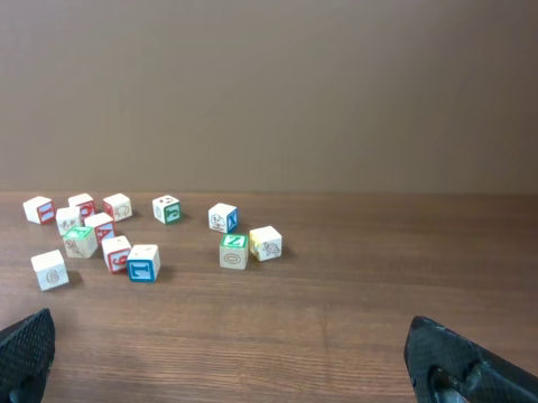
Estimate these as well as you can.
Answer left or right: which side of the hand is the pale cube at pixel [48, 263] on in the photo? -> Left
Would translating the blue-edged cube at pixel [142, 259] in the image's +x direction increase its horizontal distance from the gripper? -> Nope
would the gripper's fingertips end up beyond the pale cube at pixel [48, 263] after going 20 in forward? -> Yep
